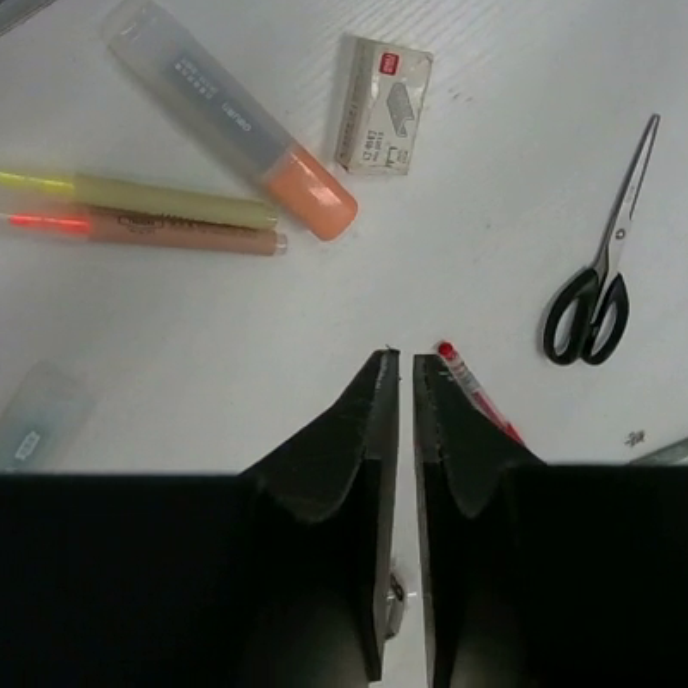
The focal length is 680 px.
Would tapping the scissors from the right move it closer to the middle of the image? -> yes
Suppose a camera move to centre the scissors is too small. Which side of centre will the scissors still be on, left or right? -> right
